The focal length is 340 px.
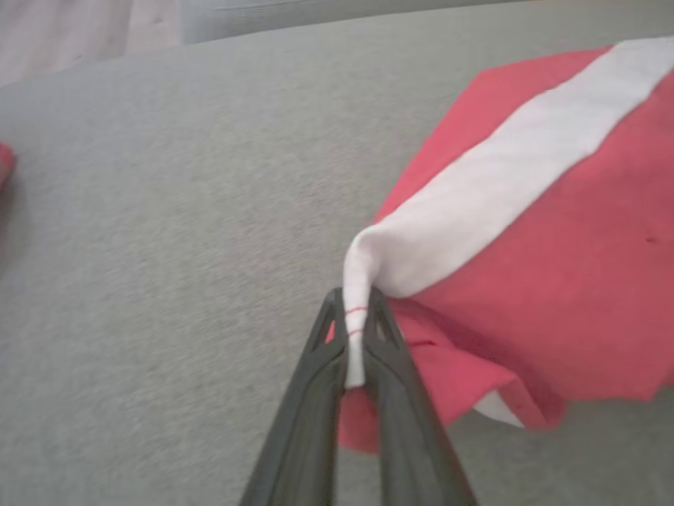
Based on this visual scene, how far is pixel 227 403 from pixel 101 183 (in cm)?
16.1

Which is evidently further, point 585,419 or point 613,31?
point 613,31

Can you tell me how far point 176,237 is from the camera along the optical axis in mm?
185

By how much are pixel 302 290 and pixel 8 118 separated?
0.29m

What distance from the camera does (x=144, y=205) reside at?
0.20 m

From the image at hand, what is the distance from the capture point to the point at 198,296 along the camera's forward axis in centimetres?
16.6

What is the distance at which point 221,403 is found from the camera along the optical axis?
5.53 inches

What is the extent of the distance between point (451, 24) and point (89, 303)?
14.24 inches

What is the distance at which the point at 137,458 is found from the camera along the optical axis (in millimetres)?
132

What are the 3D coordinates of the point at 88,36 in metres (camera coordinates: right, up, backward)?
(-0.857, 0.747, -1.207)

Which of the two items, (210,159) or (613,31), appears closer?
(210,159)

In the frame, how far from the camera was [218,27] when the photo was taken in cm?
48.5

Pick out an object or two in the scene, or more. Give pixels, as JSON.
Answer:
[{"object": "garment", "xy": [606, 245]}]

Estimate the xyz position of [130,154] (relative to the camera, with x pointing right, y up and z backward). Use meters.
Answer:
(-0.132, 0.064, -0.227)

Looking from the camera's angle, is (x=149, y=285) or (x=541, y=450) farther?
(x=149, y=285)

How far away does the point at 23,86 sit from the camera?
0.994ft

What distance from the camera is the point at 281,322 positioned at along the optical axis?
0.16 metres

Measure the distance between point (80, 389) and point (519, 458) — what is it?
186 mm
